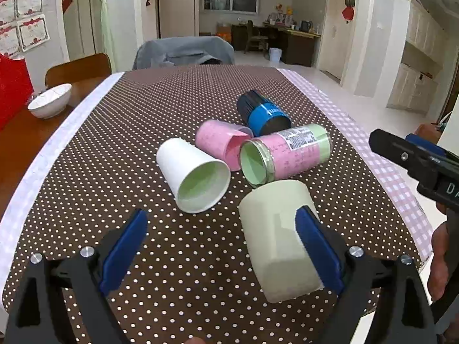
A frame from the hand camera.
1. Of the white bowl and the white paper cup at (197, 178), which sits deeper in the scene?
the white bowl
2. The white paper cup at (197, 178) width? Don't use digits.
sixty-four millimetres
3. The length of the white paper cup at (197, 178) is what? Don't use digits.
ninety-seven millimetres
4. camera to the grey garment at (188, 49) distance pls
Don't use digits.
eight hundred ninety-three millimetres
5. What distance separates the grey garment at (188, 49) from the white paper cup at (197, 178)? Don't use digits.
eight hundred fifty-two millimetres
